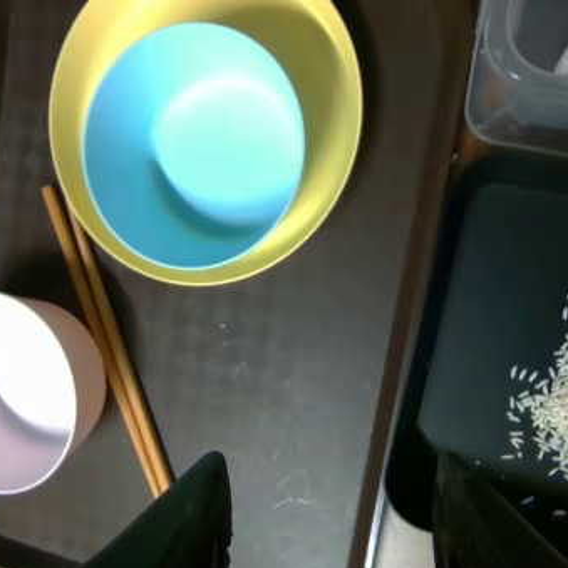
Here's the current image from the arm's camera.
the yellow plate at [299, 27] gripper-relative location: 0.6 in to the left, then 3.3 in up, then 10.1 in forward
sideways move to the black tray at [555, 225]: 4.6 in to the right
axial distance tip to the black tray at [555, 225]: 7.7 in
